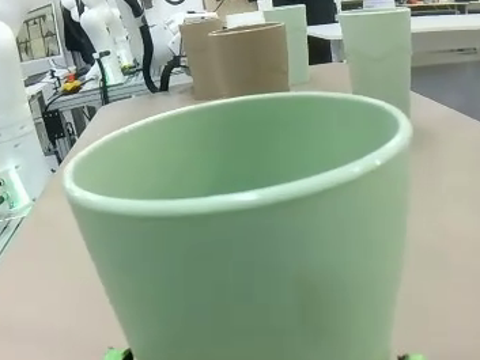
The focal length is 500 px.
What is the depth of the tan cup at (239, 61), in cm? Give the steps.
Actual span: about 8.0 cm
Opposite edges: (213, 64), (288, 56)
Apparent span = sqrt((288 - 213)^2 + (64 - 56)^2) = 75 px
Distance = focal length * actual span / apparent span = 500 * 8.0 / 75 = 53.3 cm
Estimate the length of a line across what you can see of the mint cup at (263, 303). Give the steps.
Actual span: about 6.0 cm
Opposite edges: (109, 296), (394, 310)
Apparent span = sqrt((394 - 109)^2 + (310 - 296)^2) = 285 px
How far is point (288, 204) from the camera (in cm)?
7.5
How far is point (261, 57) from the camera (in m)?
0.503
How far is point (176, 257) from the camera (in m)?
0.081
